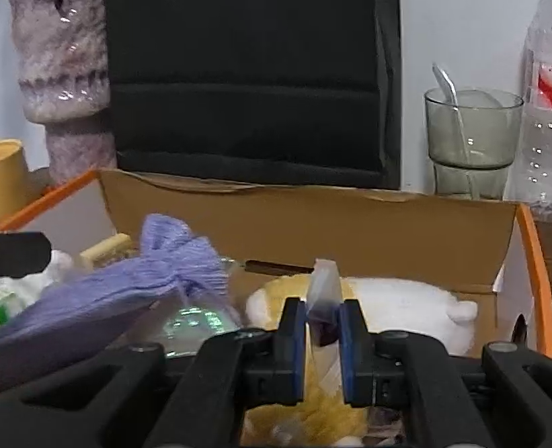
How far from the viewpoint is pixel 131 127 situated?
17.63 inches

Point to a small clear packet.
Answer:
(322, 303)

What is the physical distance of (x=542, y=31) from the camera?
13.39 inches

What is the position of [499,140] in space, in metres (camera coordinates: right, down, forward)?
(0.180, -0.067, 0.373)

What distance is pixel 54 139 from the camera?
499 mm

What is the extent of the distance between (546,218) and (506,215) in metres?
0.152

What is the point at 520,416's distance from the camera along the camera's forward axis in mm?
66

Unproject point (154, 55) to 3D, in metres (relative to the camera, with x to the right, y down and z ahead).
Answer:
(-0.107, -0.144, 0.409)

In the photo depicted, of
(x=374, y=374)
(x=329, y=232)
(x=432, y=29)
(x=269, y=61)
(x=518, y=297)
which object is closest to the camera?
(x=374, y=374)

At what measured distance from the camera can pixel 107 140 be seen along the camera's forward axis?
51.1cm

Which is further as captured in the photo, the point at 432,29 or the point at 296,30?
the point at 432,29

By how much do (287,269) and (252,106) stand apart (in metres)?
0.132

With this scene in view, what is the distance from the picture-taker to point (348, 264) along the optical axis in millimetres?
348

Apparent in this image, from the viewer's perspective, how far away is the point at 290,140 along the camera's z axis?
0.391 metres

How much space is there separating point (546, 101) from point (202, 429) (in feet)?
1.279

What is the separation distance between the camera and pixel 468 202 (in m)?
0.293

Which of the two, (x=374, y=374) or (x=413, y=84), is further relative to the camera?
(x=413, y=84)

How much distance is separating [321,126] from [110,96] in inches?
8.16
